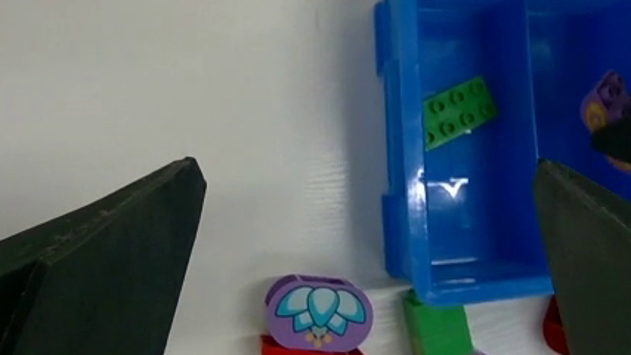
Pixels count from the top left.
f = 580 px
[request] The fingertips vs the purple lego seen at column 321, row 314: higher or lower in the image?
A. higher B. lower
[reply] A.
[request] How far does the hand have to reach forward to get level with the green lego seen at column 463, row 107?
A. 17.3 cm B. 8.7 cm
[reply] A.
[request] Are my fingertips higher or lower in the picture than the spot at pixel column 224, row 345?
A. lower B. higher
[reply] B.
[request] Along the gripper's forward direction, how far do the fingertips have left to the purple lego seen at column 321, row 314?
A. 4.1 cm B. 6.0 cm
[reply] A.
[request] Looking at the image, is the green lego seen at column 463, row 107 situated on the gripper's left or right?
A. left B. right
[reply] B.
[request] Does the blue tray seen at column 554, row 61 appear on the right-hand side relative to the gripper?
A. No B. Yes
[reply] B.
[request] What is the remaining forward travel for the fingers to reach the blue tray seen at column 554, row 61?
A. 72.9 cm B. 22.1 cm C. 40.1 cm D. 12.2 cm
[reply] B.
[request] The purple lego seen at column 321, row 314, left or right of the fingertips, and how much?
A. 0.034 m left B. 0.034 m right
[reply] A.
